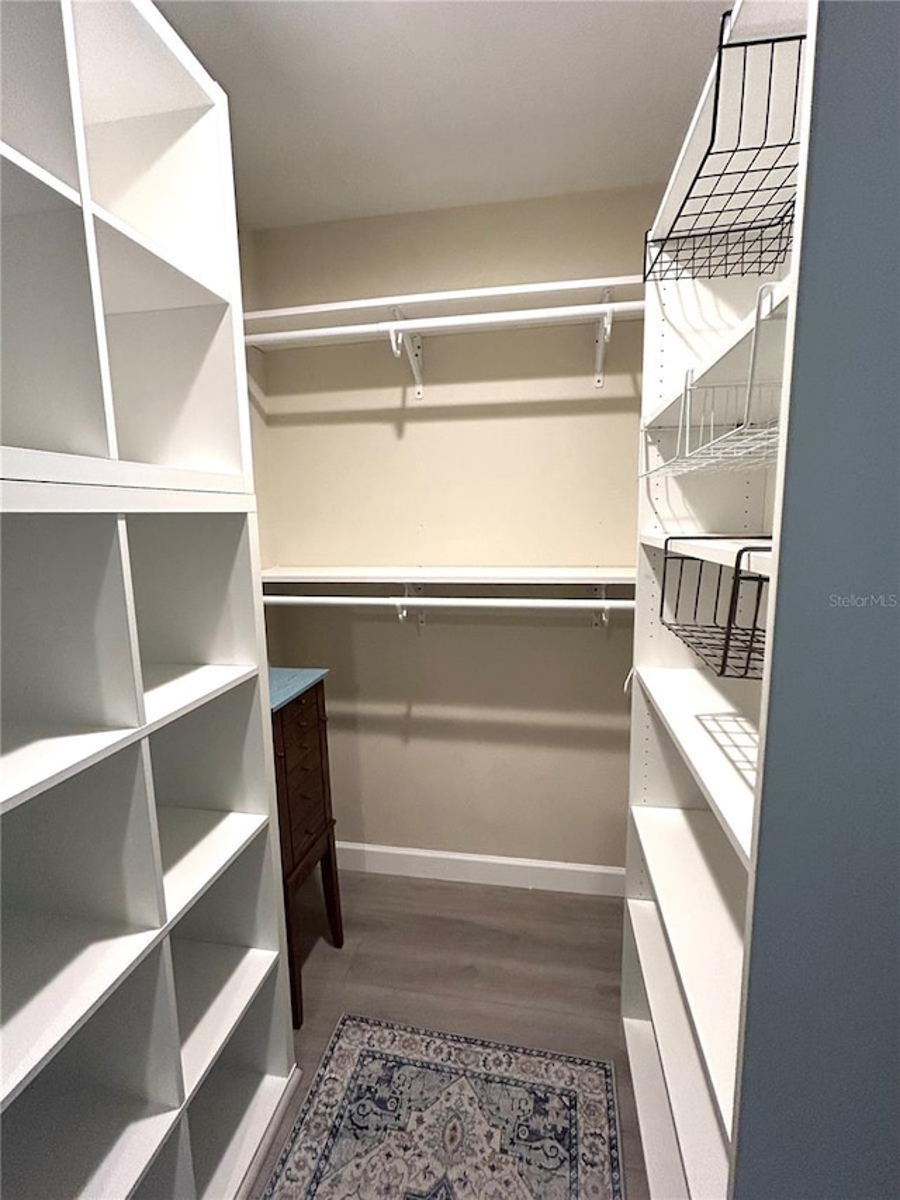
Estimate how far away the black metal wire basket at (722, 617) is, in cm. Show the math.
Edges: (719, 535), (719, 678)
True size ≈ 37.1 cm
Size in pixels = 678 − 535 = 143 px
Focal length ≈ 560 px
Depth = focal length × true size ÷ size in pixels = 560 × 37.1 ÷ 143 = 145.3 cm
